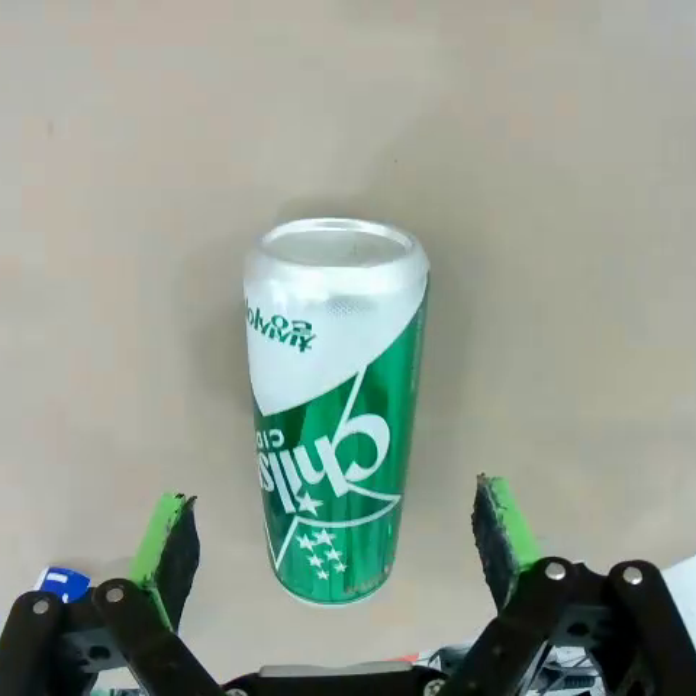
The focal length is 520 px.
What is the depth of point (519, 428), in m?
0.205
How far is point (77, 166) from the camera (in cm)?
15.8
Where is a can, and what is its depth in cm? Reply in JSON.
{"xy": [335, 286], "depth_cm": 12.8}
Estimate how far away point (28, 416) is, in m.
0.213
